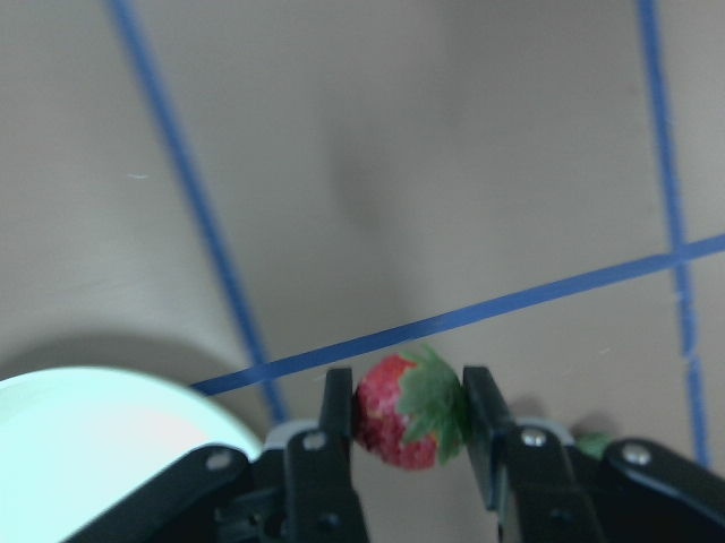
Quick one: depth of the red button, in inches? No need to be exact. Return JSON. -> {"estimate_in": null}
At which pixel can you see a strawberry, and how far away, in inches? Return JSON. -> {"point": [407, 410], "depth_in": 6}
How far does the point at (193, 444) sit from the point at (451, 153), in inches? No need to be exact. Return JSON. -> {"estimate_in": 8}
